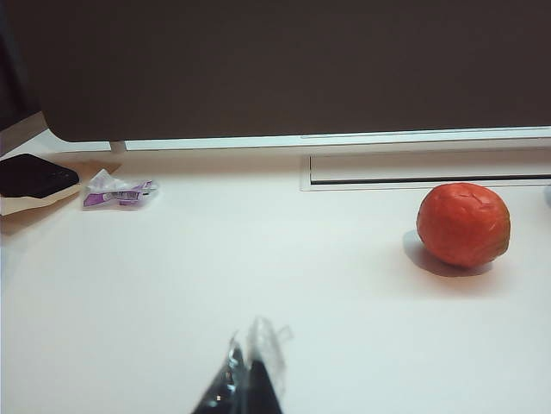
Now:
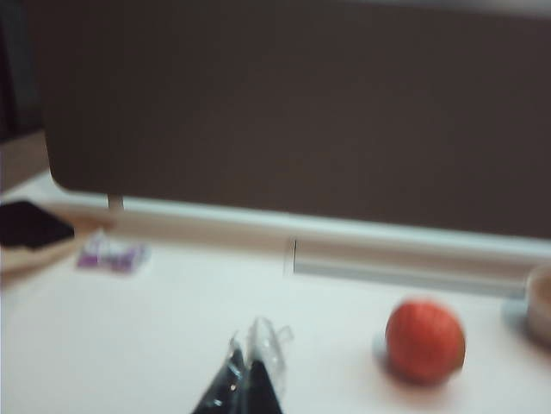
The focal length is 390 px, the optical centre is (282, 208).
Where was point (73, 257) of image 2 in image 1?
[79, 197]
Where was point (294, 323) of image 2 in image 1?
[315, 231]
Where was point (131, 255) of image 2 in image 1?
[138, 189]
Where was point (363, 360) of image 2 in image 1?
[395, 255]
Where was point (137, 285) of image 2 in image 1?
[147, 215]
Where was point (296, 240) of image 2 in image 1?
[311, 156]
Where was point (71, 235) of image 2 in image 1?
[76, 179]
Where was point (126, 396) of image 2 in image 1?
[144, 315]
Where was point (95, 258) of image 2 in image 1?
[100, 196]
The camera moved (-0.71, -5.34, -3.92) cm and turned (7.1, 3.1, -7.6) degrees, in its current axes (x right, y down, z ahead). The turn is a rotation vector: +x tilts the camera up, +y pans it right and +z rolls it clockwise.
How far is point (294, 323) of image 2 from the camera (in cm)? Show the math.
In image 1: (315, 231)
Lens distortion: small
Without the rotation = (315, 231) rotated by (-7.1, -3.1, 7.6) degrees = (288, 283)
Parallax in y = 283 − 323 = -40 px
Pixels from centre = 283 − 208 = 75 px
Depth = (focal length × move down − pixels from centre × move ahead) ÷ parallax = (390 × (-5.34) − 75 × (-3.92)) ÷ (-40) = (-2082.6 − (-294)) ÷ (-40) = -1788.6 ÷ (-40) = 44.7 cm
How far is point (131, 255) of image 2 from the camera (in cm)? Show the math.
In image 1: (138, 189)
Lens distortion: small
Without the rotation = (138, 189) rotated by (-7.1, -3.1, 7.6) degrees = (114, 217)
Parallax in y = 217 − 255 = -38 px
Pixels from centre = 217 − 208 = 9 px
Depth = (focal length × move down − pixels from centre × move ahead) ÷ parallax = (390 × (-5.34) − 9 × (-3.92)) ÷ (-38) = (-2082.6 − (-35.28)) ÷ (-38) = -2047.32 ÷ (-38) = 53.9 cm
